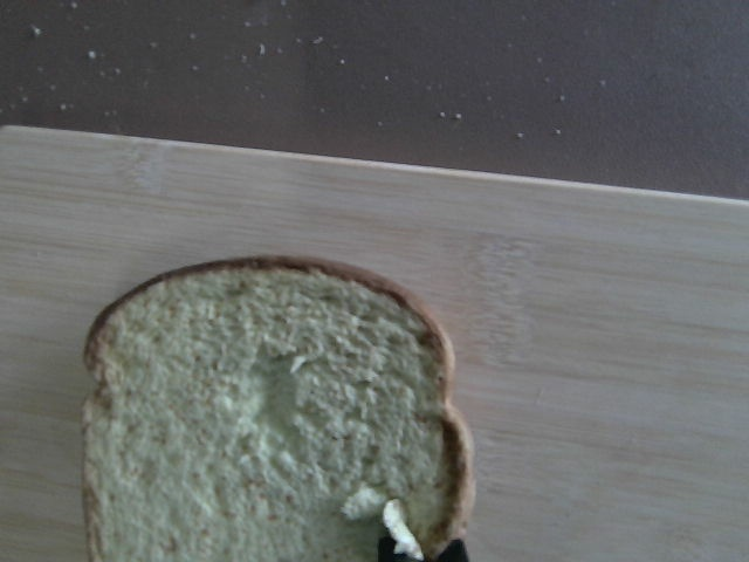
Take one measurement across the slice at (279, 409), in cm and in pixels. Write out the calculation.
True size ≈ 10.3 cm
Endpoints: (83, 409), (455, 409)
Size in pixels = 455 - 83 = 372 px
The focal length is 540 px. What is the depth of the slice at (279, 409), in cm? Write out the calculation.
Depth = focal length × true size / size in pixels = 540 × 10.3 / 372 = 15.0 cm
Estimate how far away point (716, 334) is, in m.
0.153
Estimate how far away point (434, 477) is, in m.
0.141
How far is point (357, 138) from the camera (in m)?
0.174
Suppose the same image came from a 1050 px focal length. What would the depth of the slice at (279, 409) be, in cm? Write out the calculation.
Depth = focal length × true size / size in pixels = 1050 × 10.3 / 372 = 29.1 cm
